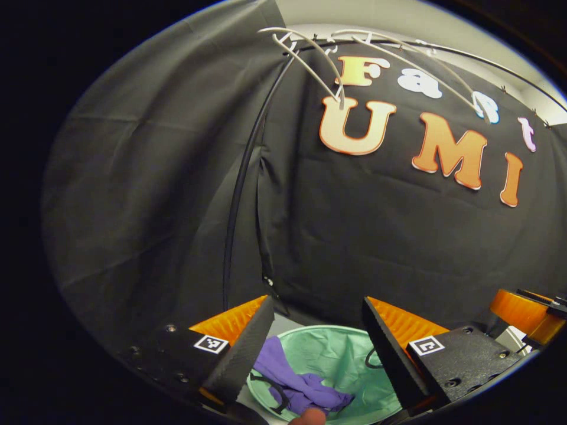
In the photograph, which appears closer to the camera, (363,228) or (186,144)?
(186,144)

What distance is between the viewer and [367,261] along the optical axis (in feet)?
2.21

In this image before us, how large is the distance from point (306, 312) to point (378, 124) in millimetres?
1025

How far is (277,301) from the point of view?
2.899 ft

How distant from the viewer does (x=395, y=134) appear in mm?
568

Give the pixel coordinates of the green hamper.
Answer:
[350,348]

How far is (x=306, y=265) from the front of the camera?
0.78m

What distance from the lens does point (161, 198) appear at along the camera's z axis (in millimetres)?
403

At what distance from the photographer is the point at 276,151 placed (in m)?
0.73

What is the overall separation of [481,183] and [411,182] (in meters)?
0.34

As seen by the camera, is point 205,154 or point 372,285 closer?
point 205,154

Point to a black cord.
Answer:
(371, 358)

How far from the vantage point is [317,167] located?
0.71 meters

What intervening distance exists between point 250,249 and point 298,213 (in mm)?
268

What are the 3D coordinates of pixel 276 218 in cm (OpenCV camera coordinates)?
(-3.3, 2.7, 81.4)

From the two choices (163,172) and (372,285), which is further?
(372,285)

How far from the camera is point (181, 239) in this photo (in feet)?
1.61

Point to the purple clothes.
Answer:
(297, 383)

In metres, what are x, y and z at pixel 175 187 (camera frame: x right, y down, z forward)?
(-0.284, -0.072, 0.429)

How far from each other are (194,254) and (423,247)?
32.66 inches
